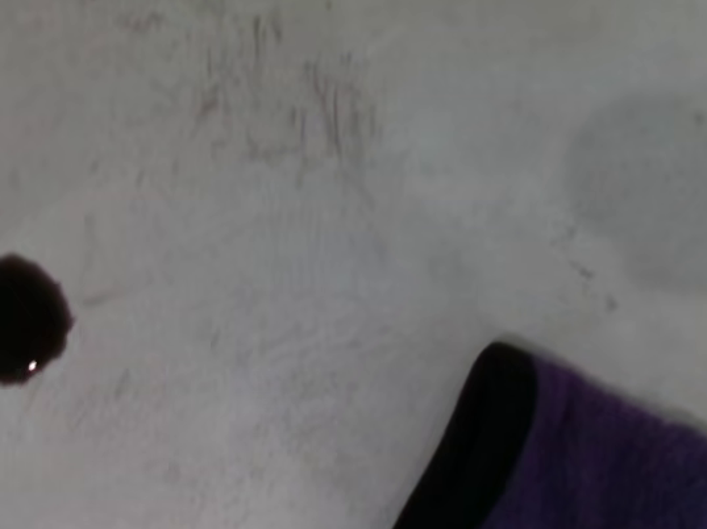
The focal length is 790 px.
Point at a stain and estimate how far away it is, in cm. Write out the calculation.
Pixel: (28, 315)
Edges: (36, 265), (36, 373)
Span in pixels = 373 - 265 = 108 px
Actual span ≈ 2.5 cm
Distance = focal length * actual span / span in pixels = 790 * 2.5 / 108 = 18.3 cm
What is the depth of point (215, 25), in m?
0.197
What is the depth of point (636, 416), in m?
0.188
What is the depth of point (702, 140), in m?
0.199
